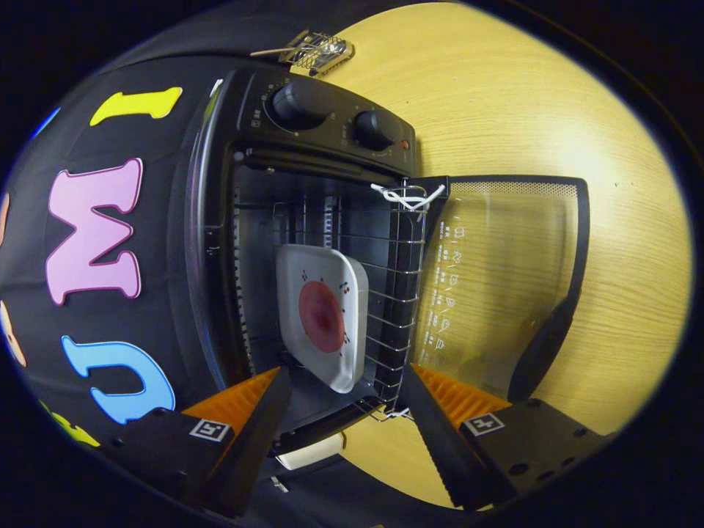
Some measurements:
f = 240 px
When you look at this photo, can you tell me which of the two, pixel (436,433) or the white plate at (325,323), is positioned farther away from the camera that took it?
the white plate at (325,323)
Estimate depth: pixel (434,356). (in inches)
8.9 inches
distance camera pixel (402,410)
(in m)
0.200 metres
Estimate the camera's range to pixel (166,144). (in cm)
39.5 centimetres
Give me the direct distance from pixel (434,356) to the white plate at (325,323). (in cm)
12.2 centimetres
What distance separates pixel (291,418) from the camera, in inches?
7.0 inches
